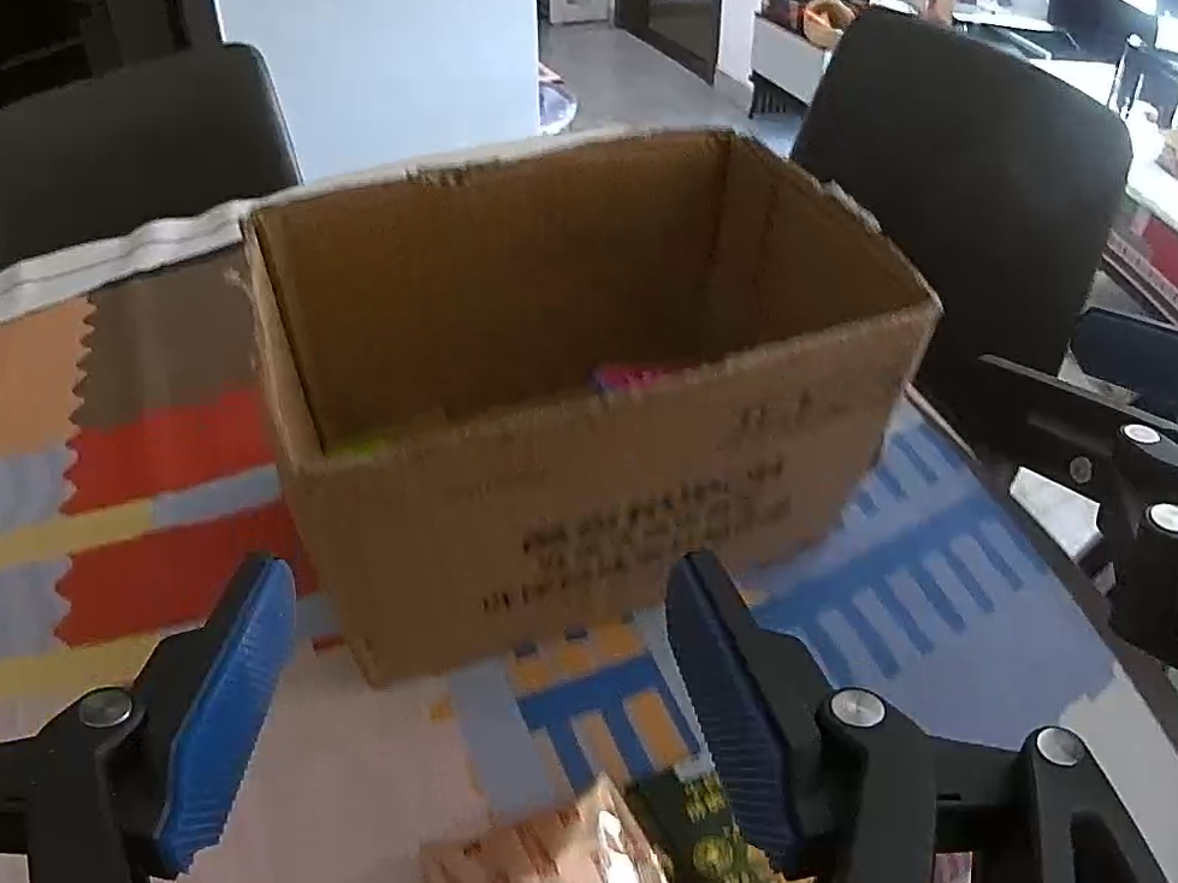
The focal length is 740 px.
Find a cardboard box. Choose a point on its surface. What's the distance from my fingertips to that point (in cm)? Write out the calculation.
Where the fingertips would meet: at (478, 569), depth ~ 13.1 cm
Cardboard box: at (478, 501), depth ~ 21.5 cm
Forward = object depth - fingertip depth = 21.5 - 13.1 = 8.4 cm
Right of the fingertips ~ 0.0 cm
Down from the fingertips ~ 0.2 cm
Straight-line distance = sqrt(forward**2 + right**2 + down**2) = sqrt(8.4**2 + 0.0**2 + 0.2**2) = 8.4 cm
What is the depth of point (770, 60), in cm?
220.8
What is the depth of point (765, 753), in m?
0.071
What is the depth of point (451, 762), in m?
0.268
